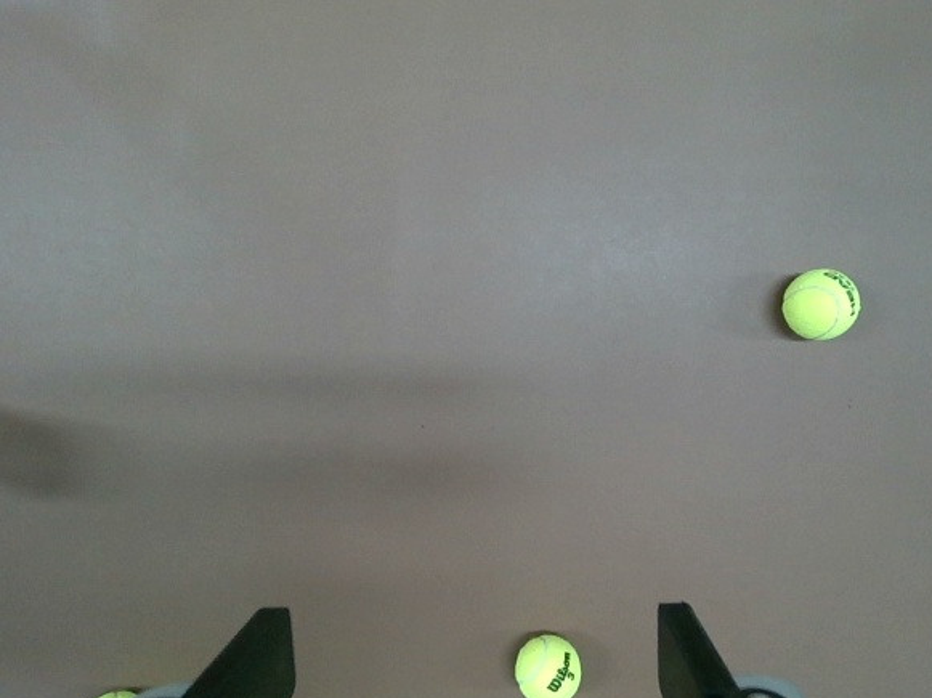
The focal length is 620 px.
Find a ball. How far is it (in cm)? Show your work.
Pixel: (546, 668)
Edges: (514, 670), (581, 670)
Size in pixels = 581 − 514 = 67 px
Real size ≈ 6.8 cm
Distance = focal length × real size ÷ size in pixels = 620 × 6.8 ÷ 67 = 62.9 cm
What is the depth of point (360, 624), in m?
0.663
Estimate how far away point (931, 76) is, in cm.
57.6
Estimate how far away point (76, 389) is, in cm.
62.5
